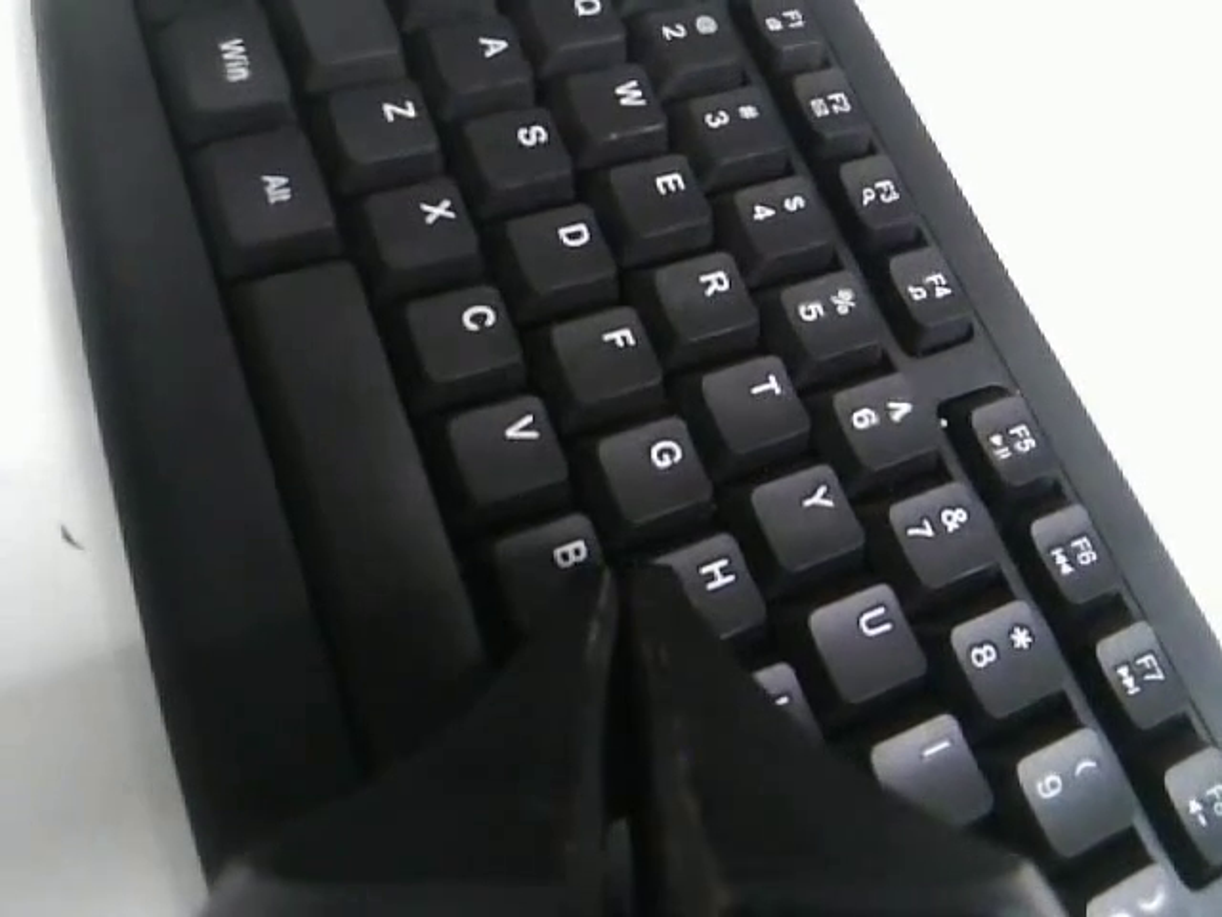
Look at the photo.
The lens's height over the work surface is 0.146 meters.
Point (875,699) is 0.023 meters above the work surface.
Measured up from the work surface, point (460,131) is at 0.019 meters.
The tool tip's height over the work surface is 0.025 meters.
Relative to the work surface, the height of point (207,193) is 0.016 meters.
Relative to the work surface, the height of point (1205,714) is 0.023 meters.
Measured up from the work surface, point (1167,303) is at 0.000 meters.
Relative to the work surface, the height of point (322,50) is 0.019 meters.
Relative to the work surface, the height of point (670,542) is 0.020 meters.
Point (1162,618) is 0.023 meters above the work surface.
